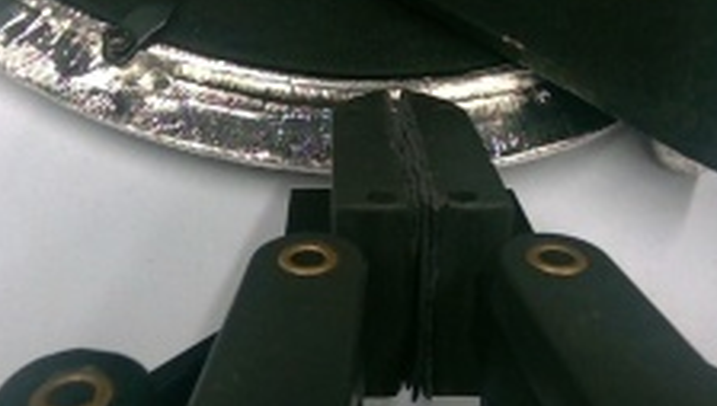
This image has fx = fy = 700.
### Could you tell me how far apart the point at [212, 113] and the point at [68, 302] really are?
It's about 3.6 cm.

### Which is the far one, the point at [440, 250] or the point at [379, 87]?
I think the point at [379, 87].

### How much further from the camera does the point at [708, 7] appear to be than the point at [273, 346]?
3.8 cm behind.

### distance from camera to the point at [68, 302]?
10.5 cm from the camera.

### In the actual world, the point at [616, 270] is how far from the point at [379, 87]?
Looks like 4.8 cm.

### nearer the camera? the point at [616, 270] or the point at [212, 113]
The point at [616, 270], it seems.

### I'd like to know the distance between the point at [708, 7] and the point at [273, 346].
8.1 cm

